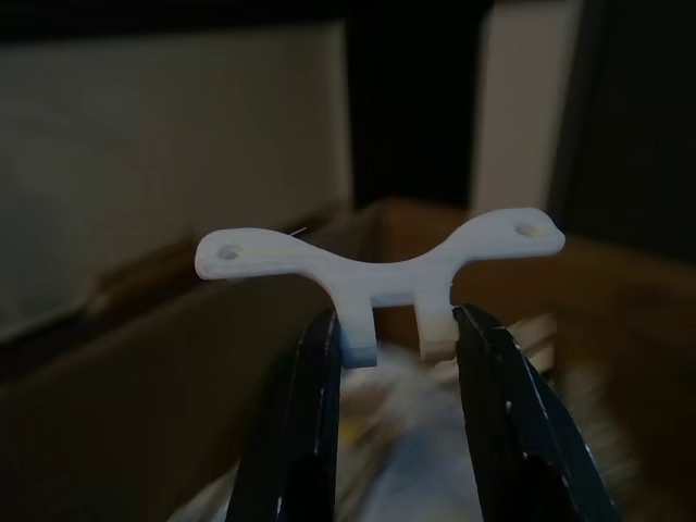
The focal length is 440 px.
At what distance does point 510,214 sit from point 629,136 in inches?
35.82

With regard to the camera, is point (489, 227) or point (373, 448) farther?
point (373, 448)

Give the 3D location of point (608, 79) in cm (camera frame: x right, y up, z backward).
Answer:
(48.2, 34.2, -83.9)

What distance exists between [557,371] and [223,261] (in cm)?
34.3

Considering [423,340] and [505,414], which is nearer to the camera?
[505,414]

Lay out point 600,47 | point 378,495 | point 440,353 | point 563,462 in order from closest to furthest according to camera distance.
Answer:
1. point 563,462
2. point 440,353
3. point 378,495
4. point 600,47

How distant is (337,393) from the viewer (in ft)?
0.29

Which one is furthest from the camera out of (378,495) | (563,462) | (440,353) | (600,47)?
(600,47)

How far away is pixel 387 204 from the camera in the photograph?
44.0 cm

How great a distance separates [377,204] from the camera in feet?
1.47

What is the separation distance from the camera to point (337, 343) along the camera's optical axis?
100 millimetres

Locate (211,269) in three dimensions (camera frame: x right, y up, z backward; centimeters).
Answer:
(-3.8, -0.2, -11.8)

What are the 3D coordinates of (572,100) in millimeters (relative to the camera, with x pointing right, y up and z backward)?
(447, 327, -905)

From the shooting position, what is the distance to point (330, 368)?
0.09 metres

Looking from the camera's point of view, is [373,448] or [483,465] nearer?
[483,465]

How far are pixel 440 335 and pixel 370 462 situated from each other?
139mm

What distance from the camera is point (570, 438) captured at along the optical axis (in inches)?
2.70

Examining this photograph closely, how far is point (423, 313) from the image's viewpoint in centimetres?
11.0

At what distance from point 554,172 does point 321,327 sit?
3.328ft

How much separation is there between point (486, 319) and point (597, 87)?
94.6cm

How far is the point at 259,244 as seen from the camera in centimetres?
12.2

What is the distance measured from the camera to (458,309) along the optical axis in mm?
105
